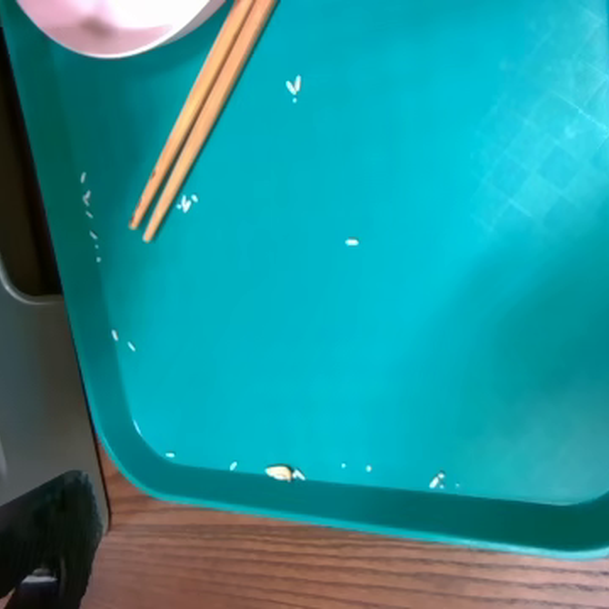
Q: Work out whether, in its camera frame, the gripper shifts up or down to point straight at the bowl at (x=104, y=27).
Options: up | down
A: up
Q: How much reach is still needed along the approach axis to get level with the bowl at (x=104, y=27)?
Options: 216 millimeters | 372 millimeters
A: 216 millimeters
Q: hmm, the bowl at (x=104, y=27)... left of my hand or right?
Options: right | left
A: left
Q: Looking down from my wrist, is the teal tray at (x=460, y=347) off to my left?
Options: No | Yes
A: No
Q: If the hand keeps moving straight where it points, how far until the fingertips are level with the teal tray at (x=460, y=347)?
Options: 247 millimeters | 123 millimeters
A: 123 millimeters
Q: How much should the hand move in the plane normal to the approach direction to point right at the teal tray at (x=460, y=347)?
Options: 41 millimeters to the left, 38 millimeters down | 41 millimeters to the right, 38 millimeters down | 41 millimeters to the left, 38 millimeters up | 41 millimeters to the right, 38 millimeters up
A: 41 millimeters to the right, 38 millimeters down
